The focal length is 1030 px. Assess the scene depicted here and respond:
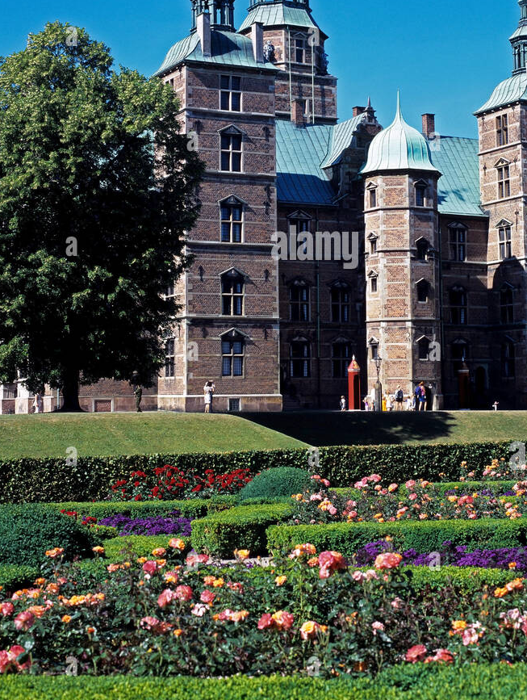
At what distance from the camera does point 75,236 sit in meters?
32.0

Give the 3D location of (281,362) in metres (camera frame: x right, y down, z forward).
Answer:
(0.95, 0.63, 54.76)

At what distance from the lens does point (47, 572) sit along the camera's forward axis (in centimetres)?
1260

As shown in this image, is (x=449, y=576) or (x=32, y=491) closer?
(x=449, y=576)

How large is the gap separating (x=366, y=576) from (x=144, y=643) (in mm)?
2505

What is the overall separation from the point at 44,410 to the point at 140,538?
123 feet

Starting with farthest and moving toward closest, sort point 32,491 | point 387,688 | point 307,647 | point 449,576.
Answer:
1. point 32,491
2. point 449,576
3. point 307,647
4. point 387,688

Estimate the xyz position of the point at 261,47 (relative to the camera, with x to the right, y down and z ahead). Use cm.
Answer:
(-10, -1481, 4945)

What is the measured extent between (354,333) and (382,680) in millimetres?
49129

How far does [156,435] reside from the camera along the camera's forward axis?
28.5 meters

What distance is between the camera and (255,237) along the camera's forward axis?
160 ft

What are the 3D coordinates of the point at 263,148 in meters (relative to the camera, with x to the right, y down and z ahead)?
(-0.01, -9.71, 48.95)

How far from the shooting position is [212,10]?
4970cm

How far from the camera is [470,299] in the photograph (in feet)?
194

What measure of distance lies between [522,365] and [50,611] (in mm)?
48999

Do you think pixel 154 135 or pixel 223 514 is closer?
pixel 223 514

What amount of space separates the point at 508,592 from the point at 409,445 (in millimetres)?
15973

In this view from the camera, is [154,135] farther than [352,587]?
Yes

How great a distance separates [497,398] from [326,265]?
12.3m

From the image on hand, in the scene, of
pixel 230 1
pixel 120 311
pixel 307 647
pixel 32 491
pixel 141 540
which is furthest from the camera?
pixel 230 1

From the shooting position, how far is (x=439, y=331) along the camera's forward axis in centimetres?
5318

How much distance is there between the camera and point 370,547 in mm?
14498

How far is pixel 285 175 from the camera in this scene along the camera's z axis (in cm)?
5837
